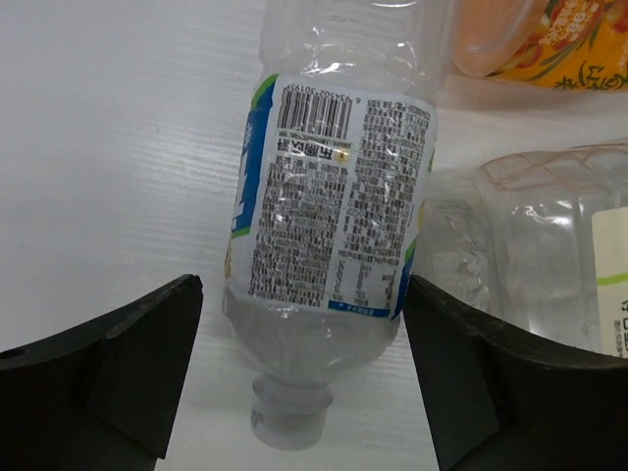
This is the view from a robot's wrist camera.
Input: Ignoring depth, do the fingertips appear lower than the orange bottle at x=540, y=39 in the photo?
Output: yes
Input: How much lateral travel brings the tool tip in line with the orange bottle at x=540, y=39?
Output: right 3.0 inches
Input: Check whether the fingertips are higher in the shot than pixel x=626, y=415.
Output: yes
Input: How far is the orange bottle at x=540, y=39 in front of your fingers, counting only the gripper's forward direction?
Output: 1.7 inches
